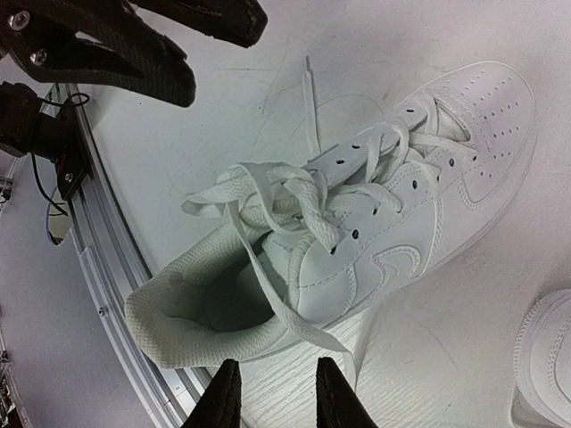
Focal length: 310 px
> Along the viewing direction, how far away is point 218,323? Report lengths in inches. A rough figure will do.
Approx. 7 in.
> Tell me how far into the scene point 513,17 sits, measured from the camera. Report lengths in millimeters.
Approx. 184 mm.
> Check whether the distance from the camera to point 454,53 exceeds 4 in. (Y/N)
Y.
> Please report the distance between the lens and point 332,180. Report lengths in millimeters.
Approx. 123 mm.
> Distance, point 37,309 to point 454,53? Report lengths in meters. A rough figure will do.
Approx. 0.64 m.
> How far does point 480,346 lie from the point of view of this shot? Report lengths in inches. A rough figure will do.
Approx. 7 in.
